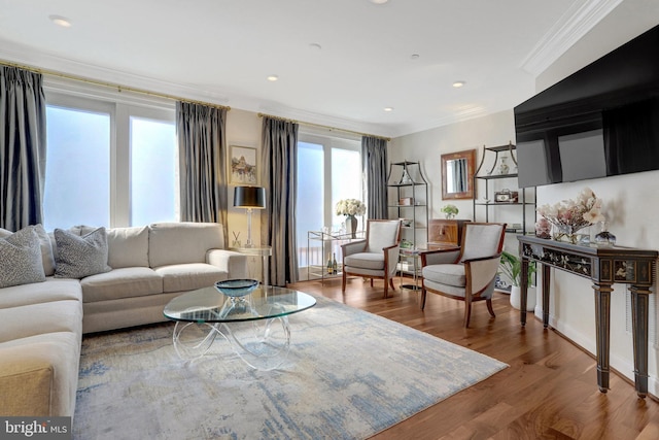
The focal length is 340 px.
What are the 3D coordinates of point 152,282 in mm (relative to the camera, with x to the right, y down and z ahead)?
(-1576, 561, 3016)

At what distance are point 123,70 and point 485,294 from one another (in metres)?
4.40

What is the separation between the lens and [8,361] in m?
1.13

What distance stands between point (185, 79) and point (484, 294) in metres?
3.95

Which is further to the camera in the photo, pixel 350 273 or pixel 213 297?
pixel 350 273

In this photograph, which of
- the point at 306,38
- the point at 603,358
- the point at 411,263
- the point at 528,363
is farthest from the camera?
the point at 411,263

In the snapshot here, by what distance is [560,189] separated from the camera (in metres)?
2.99

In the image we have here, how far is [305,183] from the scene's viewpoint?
5328 mm

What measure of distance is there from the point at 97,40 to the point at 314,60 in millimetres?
1948

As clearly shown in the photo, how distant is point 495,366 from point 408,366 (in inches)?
23.3

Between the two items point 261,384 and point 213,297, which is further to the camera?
point 213,297

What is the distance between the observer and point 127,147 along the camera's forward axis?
3.82 metres

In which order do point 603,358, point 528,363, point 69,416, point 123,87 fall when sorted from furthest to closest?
point 123,87, point 528,363, point 603,358, point 69,416

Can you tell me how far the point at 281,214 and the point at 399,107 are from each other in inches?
90.6

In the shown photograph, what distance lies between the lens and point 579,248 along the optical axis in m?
2.14

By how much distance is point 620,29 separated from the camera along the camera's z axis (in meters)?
2.22

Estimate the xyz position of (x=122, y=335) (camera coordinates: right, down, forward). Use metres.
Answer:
(-1.76, 0.98, 2.87)

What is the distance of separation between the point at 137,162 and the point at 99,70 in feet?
3.25

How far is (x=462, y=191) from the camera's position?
16.6 feet

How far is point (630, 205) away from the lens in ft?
7.12

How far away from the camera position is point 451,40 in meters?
3.00

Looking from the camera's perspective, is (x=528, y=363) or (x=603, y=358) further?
(x=528, y=363)

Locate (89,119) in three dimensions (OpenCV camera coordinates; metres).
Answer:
(-2.62, -1.10, 3.68)
